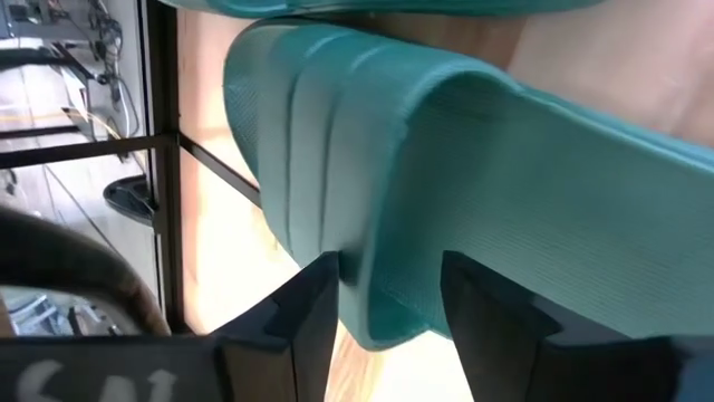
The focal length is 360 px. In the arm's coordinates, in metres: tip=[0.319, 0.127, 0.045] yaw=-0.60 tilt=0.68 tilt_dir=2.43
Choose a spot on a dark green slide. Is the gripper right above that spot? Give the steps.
Dark green slide: pixel (417, 158)
Going straight down, the gripper lands at: (436, 240)
Offset right in the picture ≈ -0.008 m
Offset up in the picture ≈ 0.030 m
Picture right, in the arm's axes = (cos(yaw), sin(yaw)) = (cos(-0.60), sin(-0.60)) = (0.825, -0.565)
Picture up, in the arm's axes = (-sin(yaw), cos(yaw)) = (0.565, 0.825)
Move = offset right × picture right + offset up × picture up = -0.008 × (0.825, -0.565) + 0.030 × (0.565, 0.825) = (0.010, 0.029) m
New position = tip + move = (0.319, 0.127) + (0.010, 0.029) = (0.329, 0.156) m
Distance to move = √(0.010² + 0.029²) = 0.031 m
Lined up (within 0.02 m)? 0.031 ≥ 0.02, so no
